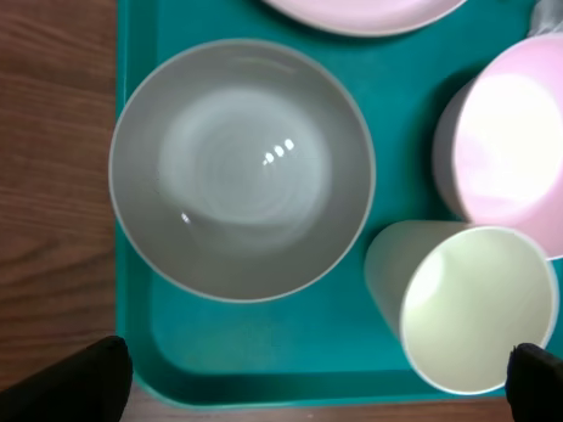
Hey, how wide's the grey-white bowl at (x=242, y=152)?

11.8 cm.

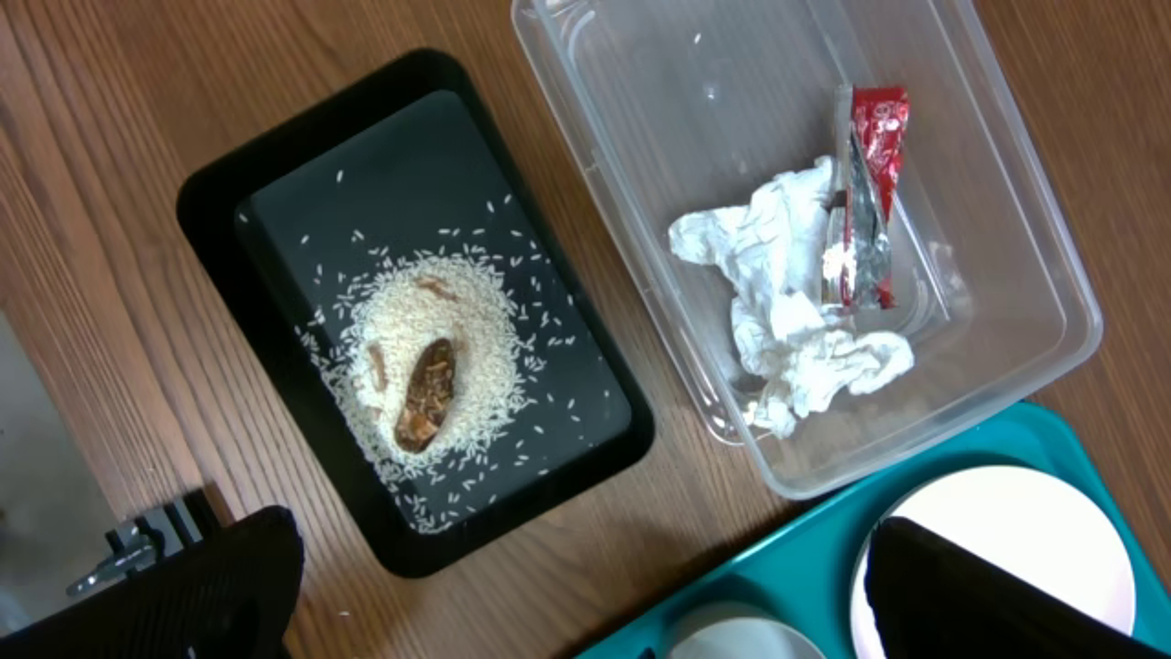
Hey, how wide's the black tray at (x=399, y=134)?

19.2 cm.

